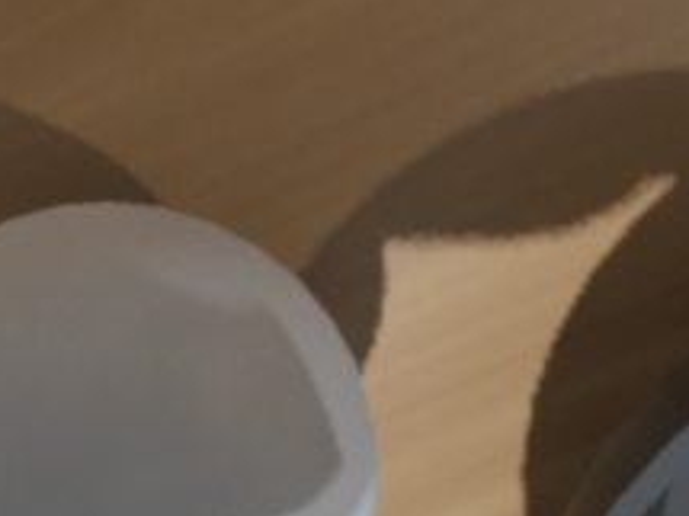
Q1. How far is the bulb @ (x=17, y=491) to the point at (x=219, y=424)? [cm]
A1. 1.8 centimetres

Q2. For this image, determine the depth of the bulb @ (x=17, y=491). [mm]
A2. 119 millimetres

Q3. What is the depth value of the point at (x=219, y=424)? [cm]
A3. 12.4 centimetres

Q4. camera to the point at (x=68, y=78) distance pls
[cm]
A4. 15.6 centimetres

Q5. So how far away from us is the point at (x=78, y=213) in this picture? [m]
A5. 0.138 metres

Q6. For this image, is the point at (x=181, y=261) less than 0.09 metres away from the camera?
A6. no

